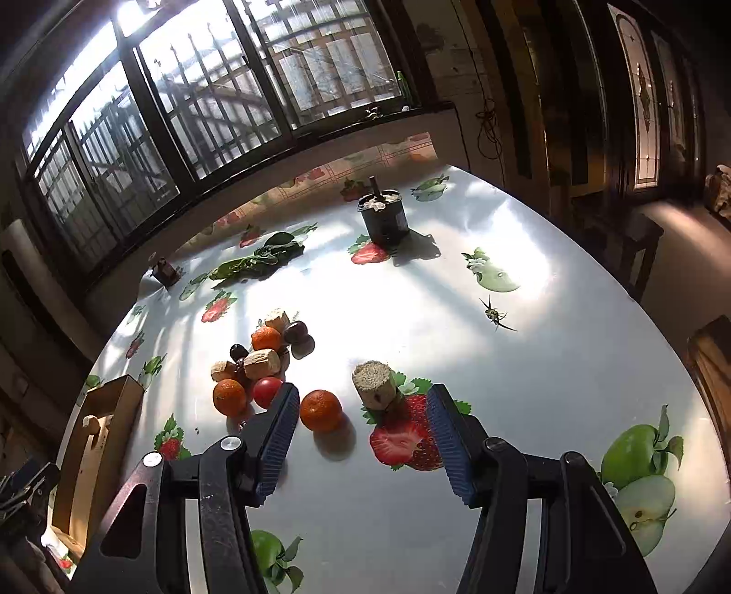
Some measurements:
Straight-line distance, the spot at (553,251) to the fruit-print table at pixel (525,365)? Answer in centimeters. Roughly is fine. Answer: 12 cm
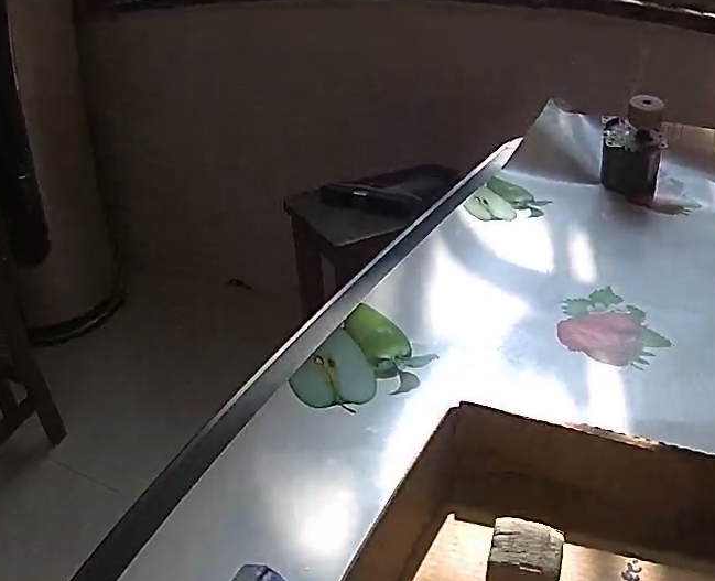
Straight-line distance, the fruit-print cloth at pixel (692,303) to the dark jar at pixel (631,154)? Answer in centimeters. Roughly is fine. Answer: 20 cm
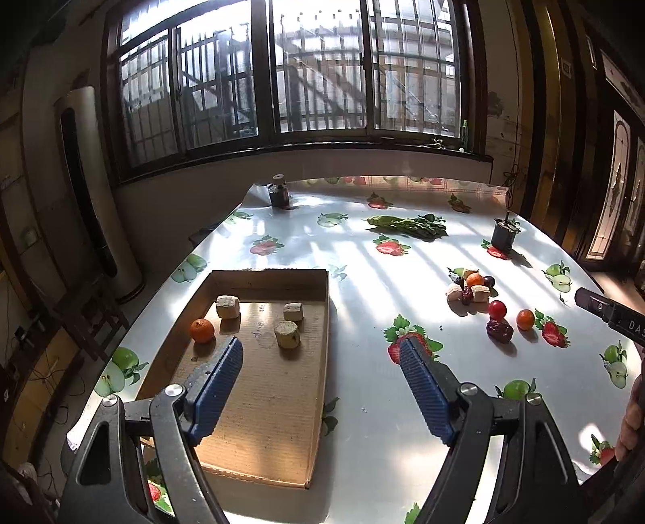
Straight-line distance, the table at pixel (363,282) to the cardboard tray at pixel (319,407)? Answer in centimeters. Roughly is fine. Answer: 24 cm
